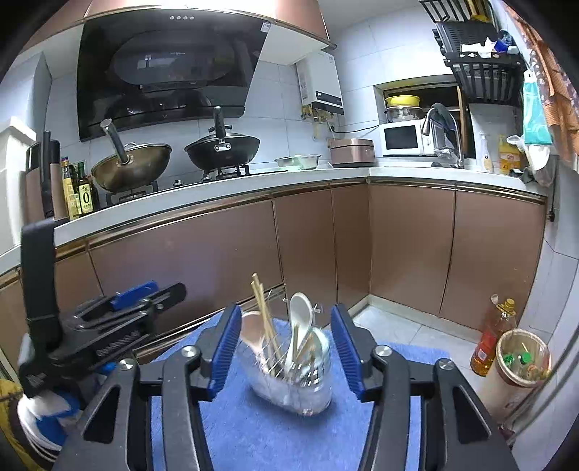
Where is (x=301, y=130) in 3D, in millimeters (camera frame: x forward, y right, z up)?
(1389, 105, 848)

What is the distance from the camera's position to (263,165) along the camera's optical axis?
49.90 inches

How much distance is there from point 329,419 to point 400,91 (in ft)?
6.287

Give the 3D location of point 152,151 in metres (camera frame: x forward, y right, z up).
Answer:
(0.574, -0.433, 0.325)

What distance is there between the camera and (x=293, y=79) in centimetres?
124.3

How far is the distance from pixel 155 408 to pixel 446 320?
1.196 metres

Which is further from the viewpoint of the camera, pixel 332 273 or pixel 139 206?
pixel 332 273

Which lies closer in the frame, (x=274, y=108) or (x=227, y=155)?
(x=227, y=155)

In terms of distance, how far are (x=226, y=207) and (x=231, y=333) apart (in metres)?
0.555

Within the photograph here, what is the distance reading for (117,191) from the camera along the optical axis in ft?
1.982

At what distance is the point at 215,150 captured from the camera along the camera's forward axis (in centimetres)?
73.4

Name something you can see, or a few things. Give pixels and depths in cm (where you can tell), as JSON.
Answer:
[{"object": "microwave", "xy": [402, 138], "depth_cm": 122.2}, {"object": "white spoon", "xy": [300, 315], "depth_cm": 27.8}, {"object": "clear utensil holder", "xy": [297, 377]}, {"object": "white counter", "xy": [253, 181], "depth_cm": 63.1}, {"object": "bin", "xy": [521, 362]}, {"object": "blue towel", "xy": [253, 435], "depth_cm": 24.4}]

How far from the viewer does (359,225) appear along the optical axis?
1035mm

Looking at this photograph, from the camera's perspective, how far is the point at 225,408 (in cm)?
29.3

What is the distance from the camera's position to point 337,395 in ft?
0.996

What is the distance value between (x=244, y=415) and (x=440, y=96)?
1.929m

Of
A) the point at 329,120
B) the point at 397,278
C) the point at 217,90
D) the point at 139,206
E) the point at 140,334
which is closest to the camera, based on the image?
the point at 140,334

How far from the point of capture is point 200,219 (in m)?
0.564
